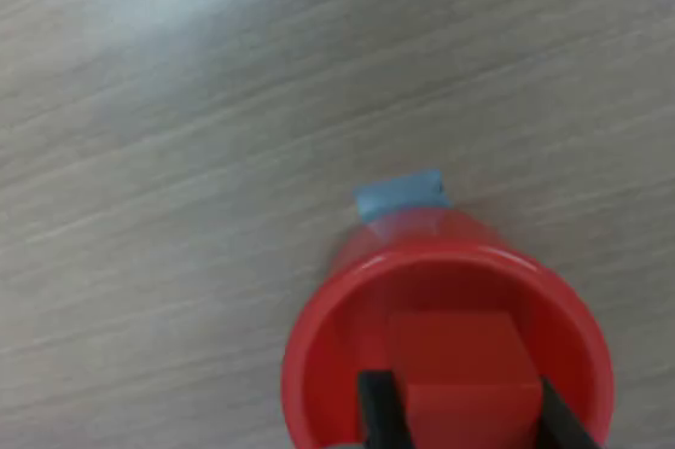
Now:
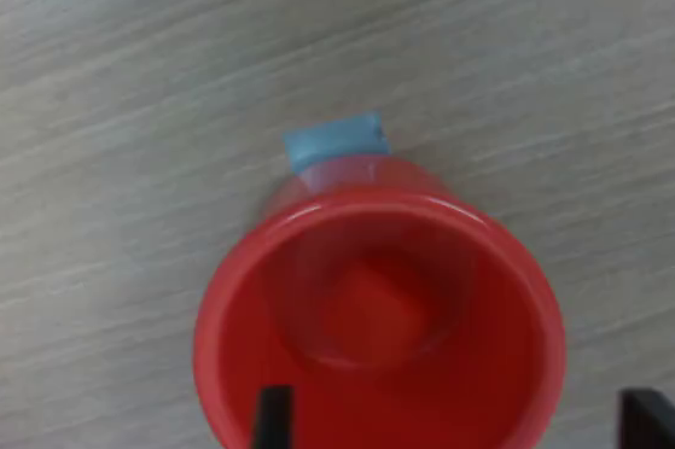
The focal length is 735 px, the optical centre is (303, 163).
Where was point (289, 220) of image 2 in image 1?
[369, 269]
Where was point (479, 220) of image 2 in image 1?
[537, 271]
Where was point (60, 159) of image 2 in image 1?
[158, 210]
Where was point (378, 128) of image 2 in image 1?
[439, 184]
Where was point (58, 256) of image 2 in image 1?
[152, 295]
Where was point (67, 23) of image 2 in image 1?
[167, 93]
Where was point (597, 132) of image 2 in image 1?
[640, 189]
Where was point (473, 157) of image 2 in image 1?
[527, 211]
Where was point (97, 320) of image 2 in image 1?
[184, 354]
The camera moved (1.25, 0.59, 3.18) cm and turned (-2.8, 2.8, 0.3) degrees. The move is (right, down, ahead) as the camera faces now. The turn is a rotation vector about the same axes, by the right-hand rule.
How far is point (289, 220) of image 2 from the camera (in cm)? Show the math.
In image 1: (369, 269)
Lens distortion: small
Corrected for the turn = (369, 269) rotated by (2.8, -2.8, -0.3) degrees = (333, 232)
Parallax in x = 333 - 289 = 44 px
Pixels from centre = 333 - 303 = 30 px
Depth = (focal length · move right - pixels from centre · move ahead) / parallax = (735 · 1.25 - 30 · 3.18) / 44 = (918.75 - 95.4) / 44 = 823.35 / 44 = 18.7 cm
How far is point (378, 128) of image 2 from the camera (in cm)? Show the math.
In image 1: (439, 184)
Lens distortion: small
Corrected for the turn = (439, 184) rotated by (2.8, -2.8, -0.3) degrees = (402, 147)
Parallax in x = 402 - 378 = 24 px
Pixels from centre = 402 - 303 = 99 px
Depth = (focal length · move right - pixels from centre · move ahead) / parallax = (735 · 1.25 - 99 · 3.18) / 24 = (918.75 - 314.82) / 24 = 603.93 / 24 = 25.2 cm
